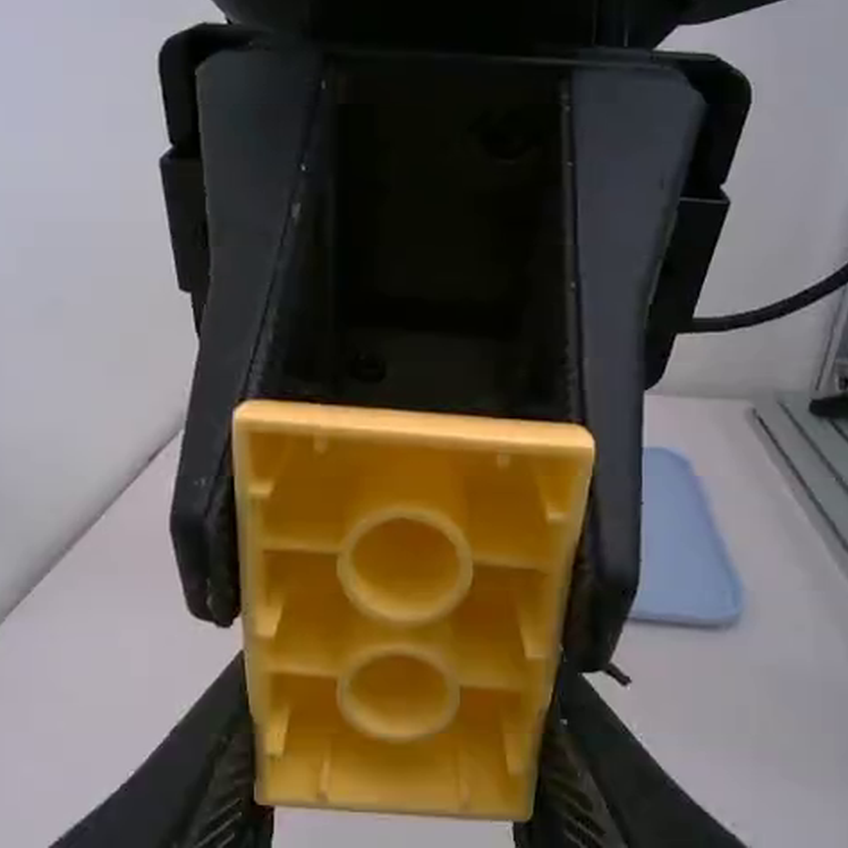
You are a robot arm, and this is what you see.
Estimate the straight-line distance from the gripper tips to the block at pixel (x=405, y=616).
Close to 2.8 centimeters.
